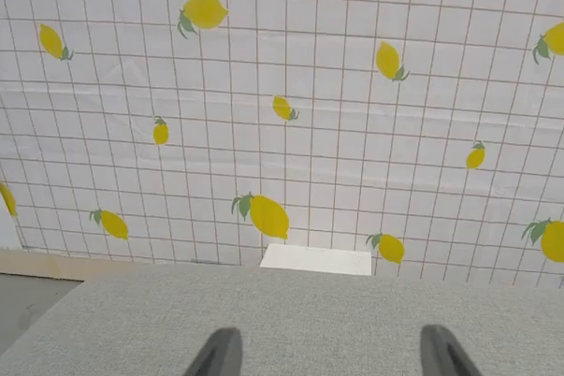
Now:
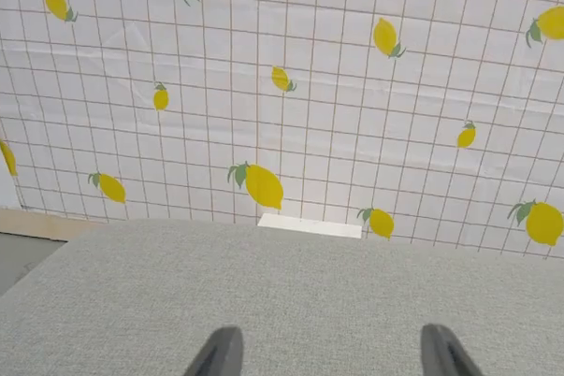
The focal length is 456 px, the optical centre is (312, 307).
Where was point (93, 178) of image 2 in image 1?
[94, 215]
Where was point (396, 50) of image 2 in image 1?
[399, 74]
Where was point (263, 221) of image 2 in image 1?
[269, 252]
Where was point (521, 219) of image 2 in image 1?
[535, 238]
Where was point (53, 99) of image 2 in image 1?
[52, 138]
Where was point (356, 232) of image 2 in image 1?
[366, 259]
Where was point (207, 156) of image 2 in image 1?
[209, 189]
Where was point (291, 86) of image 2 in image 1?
[293, 115]
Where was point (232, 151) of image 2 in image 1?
[235, 183]
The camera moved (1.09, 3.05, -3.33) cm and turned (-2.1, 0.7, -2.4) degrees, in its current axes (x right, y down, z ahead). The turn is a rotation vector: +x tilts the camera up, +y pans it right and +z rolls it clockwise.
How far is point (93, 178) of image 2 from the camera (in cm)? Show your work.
Same point in image 1: (94, 215)
Lens distortion: small
Without the rotation = (94, 215) rotated by (2.1, -0.7, 2.4) degrees = (90, 188)
Disparity in y = 188 - 178 = 10 px
Pixels from centre = 188 - 307 = -119 px
Depth = (focal length * move down - pixels from centre * move ahead) / disparity = (456 * 3.05 - (-119) * (-3.33)) / 10 = (1390.8 - 396.27) / 10 = 994.53 / 10 = 99.5 cm
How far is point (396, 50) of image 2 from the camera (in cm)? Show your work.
Same point in image 1: (399, 74)
Lens distortion: small
Without the rotation = (399, 74) rotated by (2.1, -0.7, 2.4) degrees = (405, 57)
Disparity in x = 405 - 396 = 9 px, too small to triangulate
Depth by eye ≈ 80.0 cm
